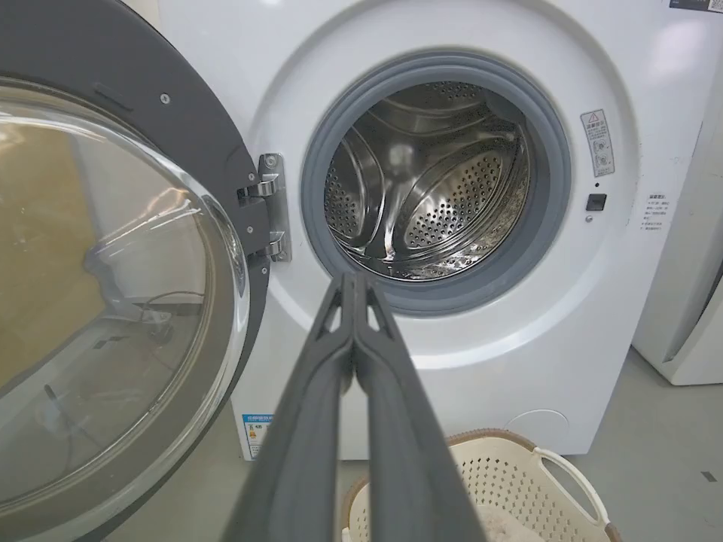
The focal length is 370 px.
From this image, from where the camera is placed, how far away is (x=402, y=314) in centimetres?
53.5

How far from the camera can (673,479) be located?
0.627 m

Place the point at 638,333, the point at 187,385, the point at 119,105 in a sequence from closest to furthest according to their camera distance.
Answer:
the point at 119,105
the point at 187,385
the point at 638,333

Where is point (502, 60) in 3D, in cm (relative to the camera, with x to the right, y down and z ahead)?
(15.5, -23.2, 39.5)

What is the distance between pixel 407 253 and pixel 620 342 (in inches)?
18.63

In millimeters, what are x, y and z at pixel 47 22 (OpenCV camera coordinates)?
(-199, -158, 218)

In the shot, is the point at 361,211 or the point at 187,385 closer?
the point at 187,385

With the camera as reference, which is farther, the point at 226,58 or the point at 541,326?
the point at 541,326

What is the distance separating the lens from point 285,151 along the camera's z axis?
0.440 metres

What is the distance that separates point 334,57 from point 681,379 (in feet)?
3.210

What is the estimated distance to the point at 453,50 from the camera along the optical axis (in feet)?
1.295

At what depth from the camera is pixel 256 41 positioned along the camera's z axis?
1.235ft

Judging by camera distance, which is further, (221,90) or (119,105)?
(221,90)

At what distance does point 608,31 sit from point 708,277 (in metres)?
0.625

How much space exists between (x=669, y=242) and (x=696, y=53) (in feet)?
1.829

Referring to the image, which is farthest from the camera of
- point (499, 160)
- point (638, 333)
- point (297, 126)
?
point (638, 333)

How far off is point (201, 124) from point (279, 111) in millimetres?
117

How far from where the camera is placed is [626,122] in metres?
0.410

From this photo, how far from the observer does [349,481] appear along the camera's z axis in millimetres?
609

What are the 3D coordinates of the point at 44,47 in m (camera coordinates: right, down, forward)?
(-0.202, -0.142, 0.221)

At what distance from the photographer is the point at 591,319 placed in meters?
0.518

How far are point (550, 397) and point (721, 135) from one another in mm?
586

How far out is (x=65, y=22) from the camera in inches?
8.86
